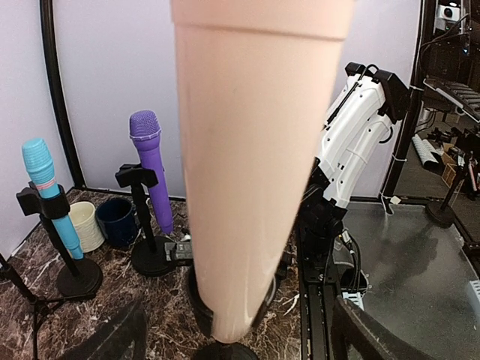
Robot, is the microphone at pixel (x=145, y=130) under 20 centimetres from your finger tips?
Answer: No.
